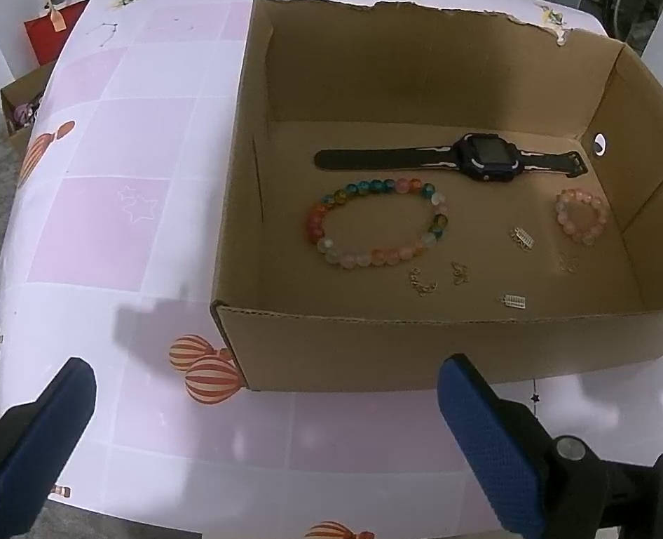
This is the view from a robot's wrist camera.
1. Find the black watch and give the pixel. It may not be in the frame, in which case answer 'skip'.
(483, 156)
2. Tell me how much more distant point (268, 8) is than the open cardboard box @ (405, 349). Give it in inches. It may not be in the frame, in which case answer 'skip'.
2.9 inches
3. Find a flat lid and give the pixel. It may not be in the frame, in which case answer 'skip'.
skip
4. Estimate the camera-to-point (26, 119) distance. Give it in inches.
34.7 inches
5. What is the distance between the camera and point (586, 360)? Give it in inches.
8.2 inches
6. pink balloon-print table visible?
Yep
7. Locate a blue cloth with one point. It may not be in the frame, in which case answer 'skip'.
skip
